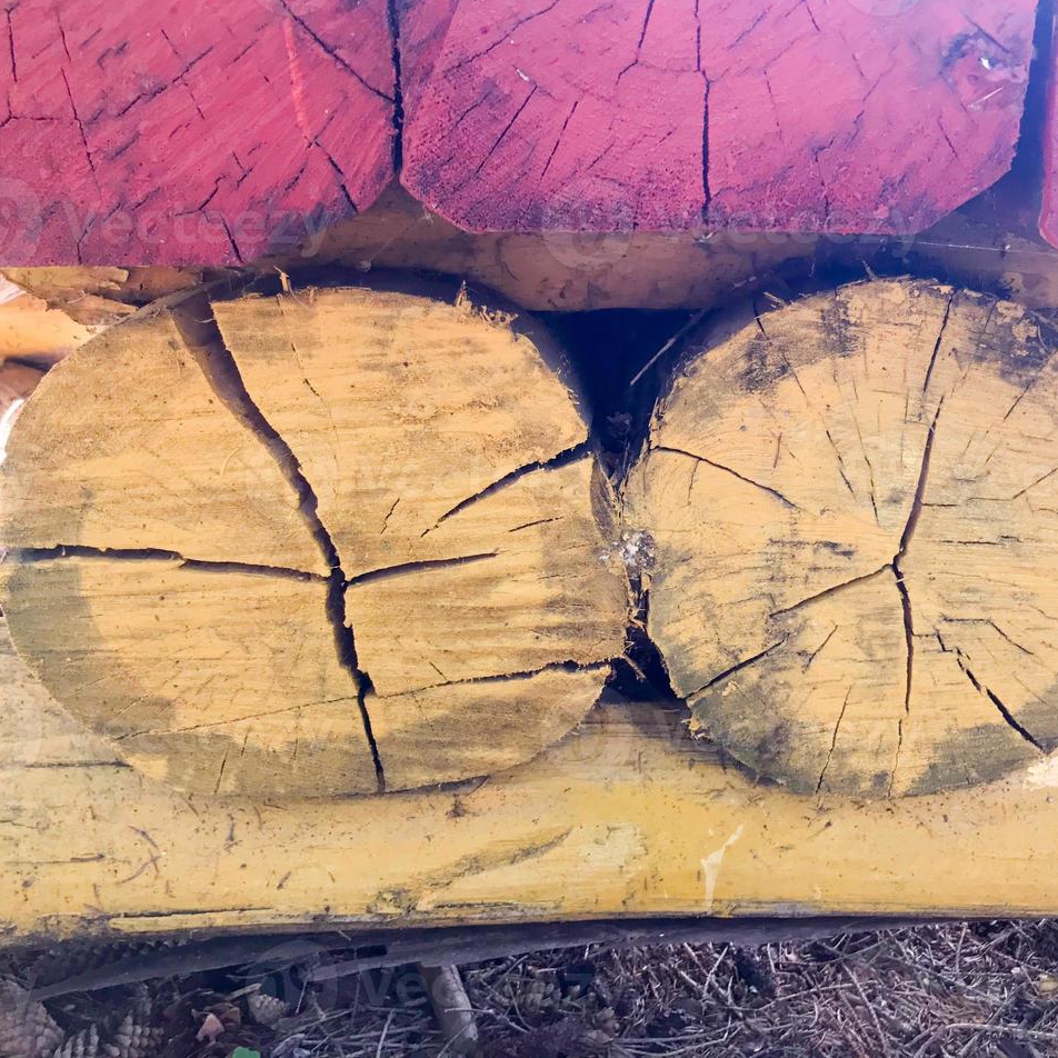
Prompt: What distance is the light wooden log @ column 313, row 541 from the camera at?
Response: approx. 17.5in

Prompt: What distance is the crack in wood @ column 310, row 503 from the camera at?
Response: approx. 17.4in

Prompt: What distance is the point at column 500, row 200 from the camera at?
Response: approx. 14.2in

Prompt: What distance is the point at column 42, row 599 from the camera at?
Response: approx. 17.7in

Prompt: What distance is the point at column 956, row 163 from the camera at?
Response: approx. 14.8in

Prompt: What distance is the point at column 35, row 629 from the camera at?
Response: approx. 17.8in

